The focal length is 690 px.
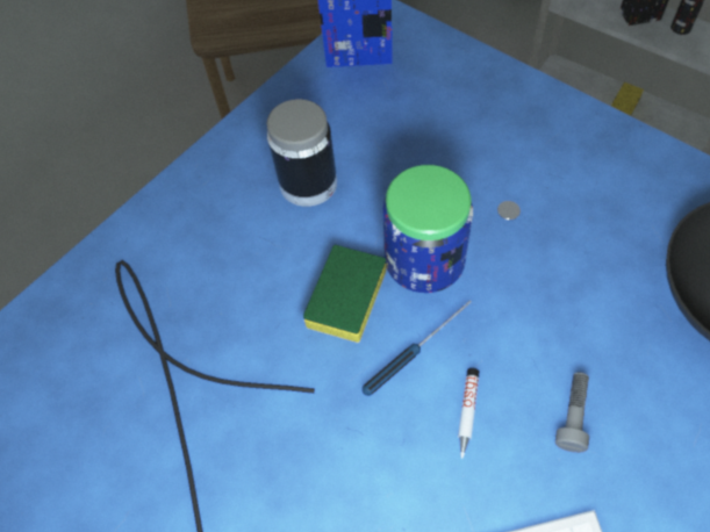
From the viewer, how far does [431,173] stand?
664mm

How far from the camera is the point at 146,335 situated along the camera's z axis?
0.718m

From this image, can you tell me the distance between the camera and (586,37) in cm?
219.5

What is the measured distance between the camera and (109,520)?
2.070 feet

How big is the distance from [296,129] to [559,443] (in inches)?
15.65

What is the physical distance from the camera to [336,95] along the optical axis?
2.889ft

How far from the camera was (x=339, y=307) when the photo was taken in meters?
0.696

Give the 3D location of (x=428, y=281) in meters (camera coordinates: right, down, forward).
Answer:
(0.075, 0.016, 0.701)

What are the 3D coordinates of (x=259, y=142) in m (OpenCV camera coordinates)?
(-0.114, -0.149, 0.848)

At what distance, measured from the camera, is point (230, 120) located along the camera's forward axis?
2.848 feet

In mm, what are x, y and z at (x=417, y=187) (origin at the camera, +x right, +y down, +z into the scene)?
(60, -75, 657)

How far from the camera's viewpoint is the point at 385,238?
2.274 ft

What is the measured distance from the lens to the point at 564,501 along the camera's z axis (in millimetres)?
611
